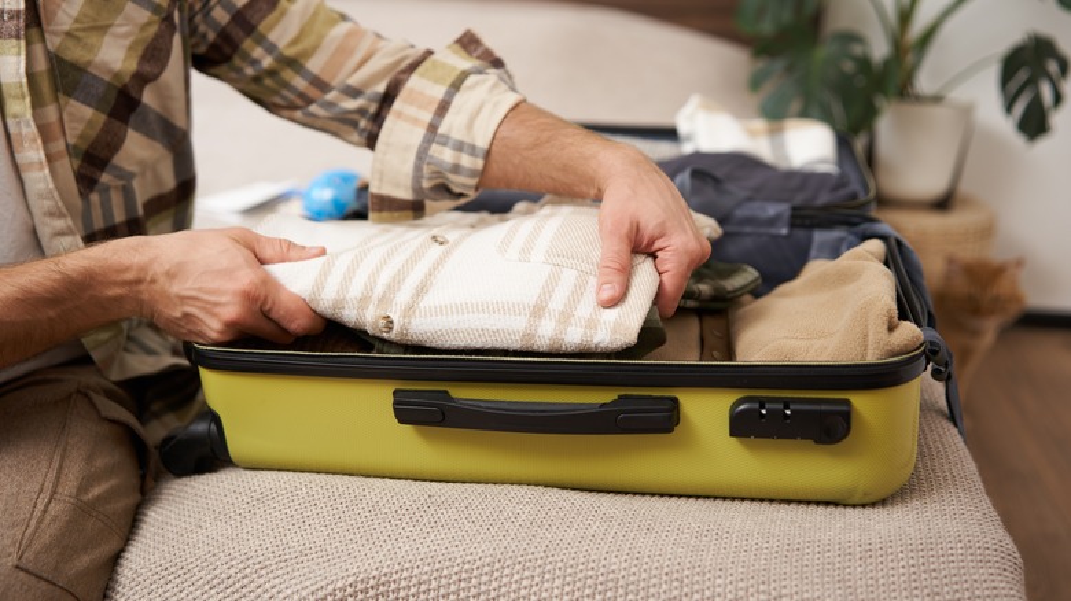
est. distance point (413,136) to the shirt cuff near (440,131) (metres) ... 0.03
the folded beige clothing near (468,280) / the folded navy clothing near (761,210) distance (metres) ... 0.38
far object the plant pot vs the folded beige clothing near (468,280) ... plant pot
relative depth point (1041,199) wrt the blue round object near (332,195) (metres) ... 0.92
point (250,18) distance from lens (metres) ... 1.35
distance from camera to the shirt cuff (metres) ... 1.31
depth reading for the yellow suitcase near (585,410) (metres) ... 1.07
depth of the folded navy clothing near (761,210) (metres) ... 1.36
